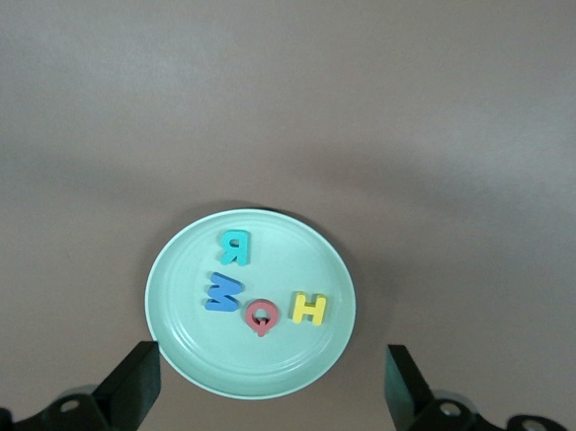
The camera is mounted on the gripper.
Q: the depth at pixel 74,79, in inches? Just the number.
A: 13.4
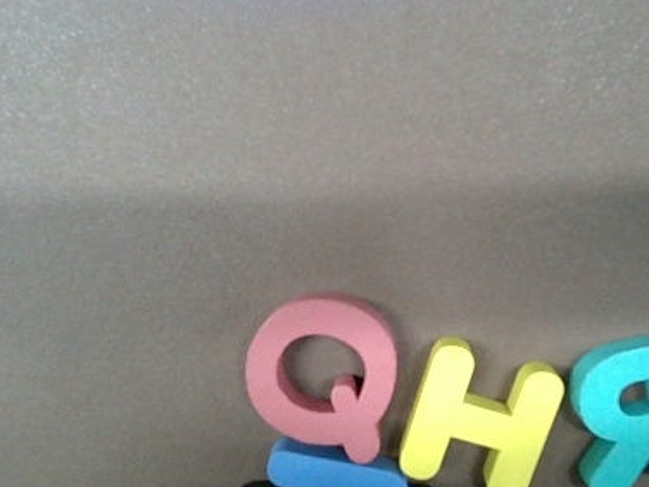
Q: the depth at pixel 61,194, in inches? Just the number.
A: 5.7
